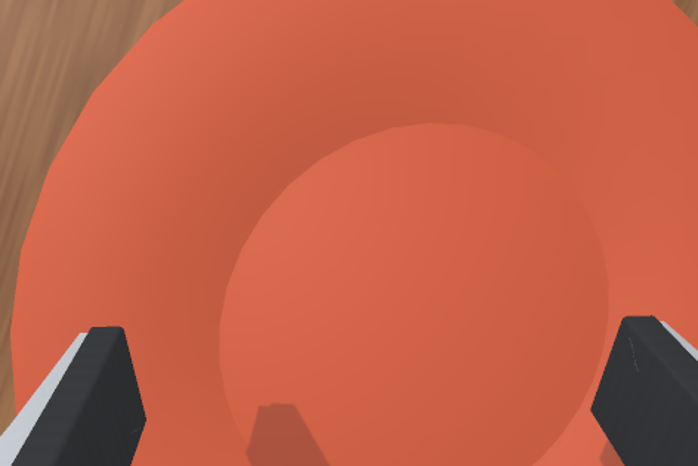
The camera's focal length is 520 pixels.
If I want the fingers aimed exactly at the surface at <102, 216>, how do I shift them without going forward? Round it. Write numbers in words. Left: five centimetres; up: two centimetres
How far ahead along the tool axis is the plate located at <376, 256> from the TCP? Round it. Write numbers in words. Five centimetres
How do I reposition the tool tip sideways and up or down so it's aimed at the surface at <574, 132>? Round it. Write numbers in words. Right: six centimetres; up: two centimetres
I'd like the distance from the camera to the surface at <102, 216>. Round it. Write numbers in words. Eleven centimetres
What's the forward offset of the surface at <574, 132> from the fingertips along the tool axis? Round it. Write numbers in words. Seven centimetres
